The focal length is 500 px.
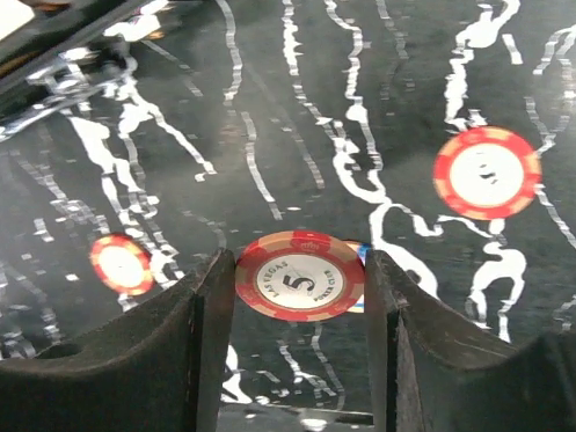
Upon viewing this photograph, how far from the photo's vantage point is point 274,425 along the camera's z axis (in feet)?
1.074

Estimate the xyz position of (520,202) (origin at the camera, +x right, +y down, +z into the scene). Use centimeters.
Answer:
(9.3, -0.6, 19.4)

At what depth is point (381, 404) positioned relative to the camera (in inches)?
3.93

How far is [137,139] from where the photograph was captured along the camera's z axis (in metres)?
0.254

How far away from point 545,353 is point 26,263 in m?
0.355

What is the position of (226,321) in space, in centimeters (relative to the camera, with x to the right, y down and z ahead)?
(-1.5, 2.7, 12.9)

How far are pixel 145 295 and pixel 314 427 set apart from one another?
13.2 cm

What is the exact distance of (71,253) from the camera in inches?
12.39

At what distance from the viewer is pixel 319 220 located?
0.777 feet

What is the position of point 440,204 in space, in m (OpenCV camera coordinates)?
(0.065, -0.005, 0.210)

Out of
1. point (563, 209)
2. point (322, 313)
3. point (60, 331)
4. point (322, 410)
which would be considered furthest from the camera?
point (60, 331)

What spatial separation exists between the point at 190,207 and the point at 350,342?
109mm

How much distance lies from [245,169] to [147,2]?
0.088 metres

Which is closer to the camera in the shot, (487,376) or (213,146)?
(487,376)

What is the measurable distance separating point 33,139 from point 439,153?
216mm

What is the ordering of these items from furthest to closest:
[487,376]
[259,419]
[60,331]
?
[60,331] → [259,419] → [487,376]

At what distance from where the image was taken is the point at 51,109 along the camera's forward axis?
0.260 metres

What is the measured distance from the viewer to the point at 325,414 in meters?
0.304

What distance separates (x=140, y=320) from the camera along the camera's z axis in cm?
9.3

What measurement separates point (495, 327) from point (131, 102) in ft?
0.663

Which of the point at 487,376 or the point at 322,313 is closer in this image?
the point at 487,376

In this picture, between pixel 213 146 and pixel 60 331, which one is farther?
pixel 60 331

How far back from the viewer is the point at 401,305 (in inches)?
3.74
